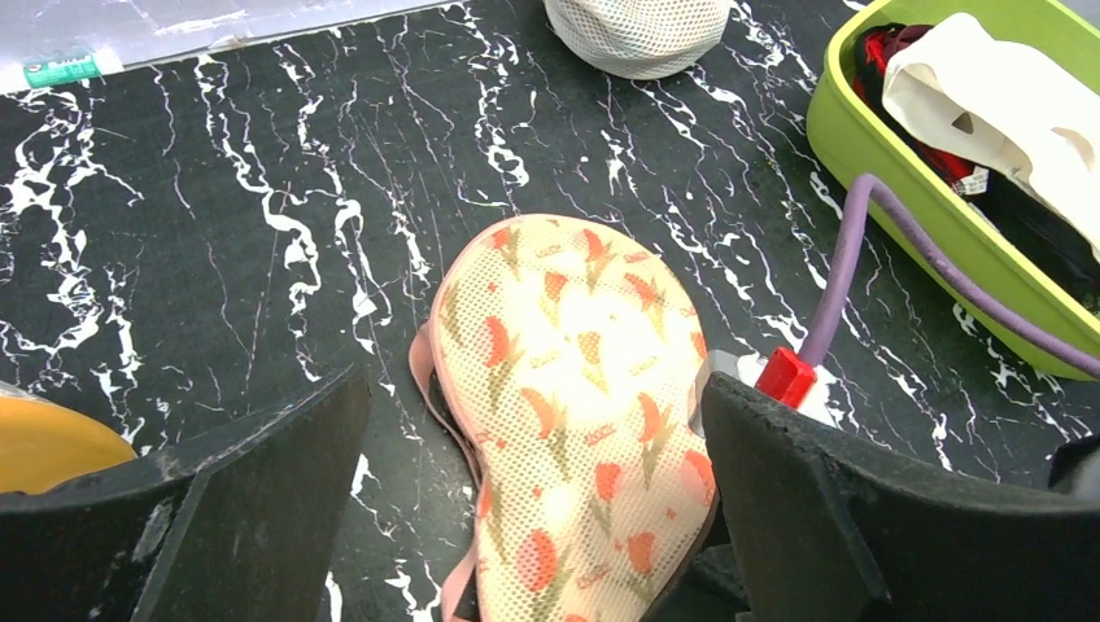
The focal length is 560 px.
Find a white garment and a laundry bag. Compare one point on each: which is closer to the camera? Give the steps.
White garment: pixel (980, 96), depth ≈ 37.7 cm
Laundry bag: pixel (559, 344), depth ≈ 33.3 cm
Depths: 33.3 < 37.7
Answer: laundry bag
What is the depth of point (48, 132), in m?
0.40
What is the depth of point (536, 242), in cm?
36.2
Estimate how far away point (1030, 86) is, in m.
0.39
